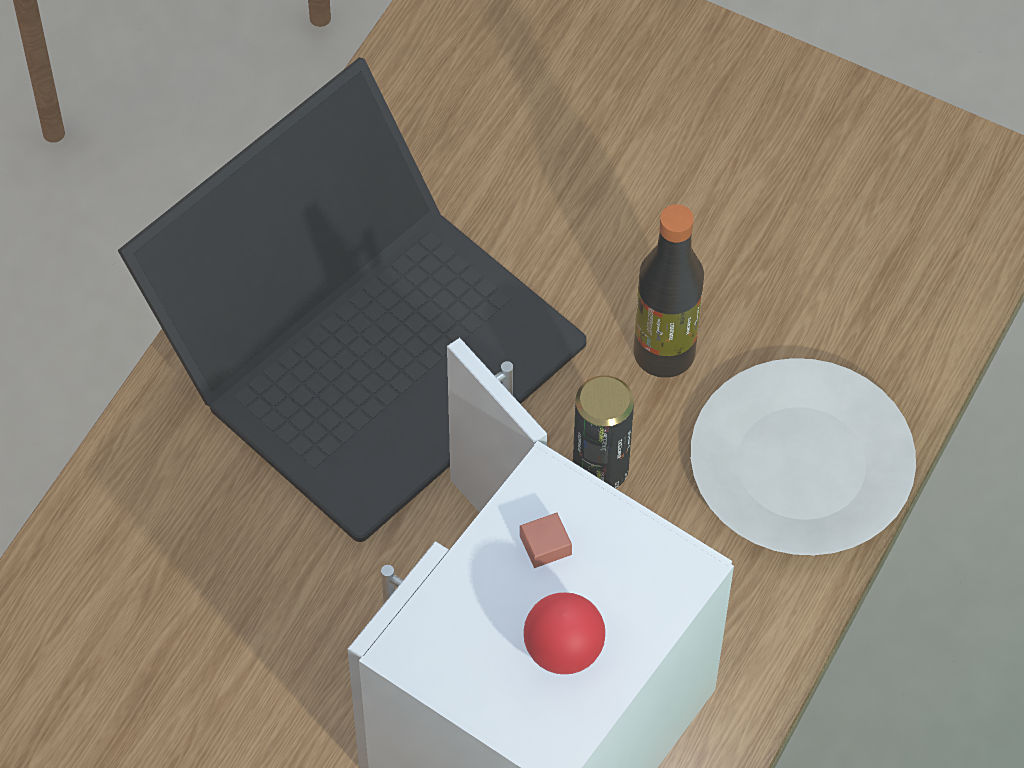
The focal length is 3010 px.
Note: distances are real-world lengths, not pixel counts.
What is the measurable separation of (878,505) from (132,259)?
72.8cm

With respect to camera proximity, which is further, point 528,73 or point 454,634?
point 528,73

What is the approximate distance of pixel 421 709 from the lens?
2.455 metres

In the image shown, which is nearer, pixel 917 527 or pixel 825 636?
pixel 825 636

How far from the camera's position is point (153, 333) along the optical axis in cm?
366.8

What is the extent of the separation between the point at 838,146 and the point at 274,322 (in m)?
0.603

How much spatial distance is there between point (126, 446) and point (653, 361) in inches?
19.94

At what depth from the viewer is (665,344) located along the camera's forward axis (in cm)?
283.3

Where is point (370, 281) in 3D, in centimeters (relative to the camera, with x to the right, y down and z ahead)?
(-13.8, -10.0, 292.5)

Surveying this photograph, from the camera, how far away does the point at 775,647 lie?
107.92 inches

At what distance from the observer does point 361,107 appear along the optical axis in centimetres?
287.4

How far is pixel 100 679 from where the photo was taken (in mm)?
2722

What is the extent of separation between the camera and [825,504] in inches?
110.71

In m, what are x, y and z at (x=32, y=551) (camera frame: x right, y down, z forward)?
(-0.445, 0.155, 2.787)

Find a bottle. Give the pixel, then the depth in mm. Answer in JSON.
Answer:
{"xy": [669, 298], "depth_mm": 2765}

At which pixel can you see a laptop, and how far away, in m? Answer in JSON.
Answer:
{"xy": [337, 304], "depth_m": 2.912}

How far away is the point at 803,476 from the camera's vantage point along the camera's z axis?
111.30 inches

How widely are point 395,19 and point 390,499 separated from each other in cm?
56.9

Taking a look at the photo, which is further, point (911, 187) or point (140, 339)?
point (140, 339)
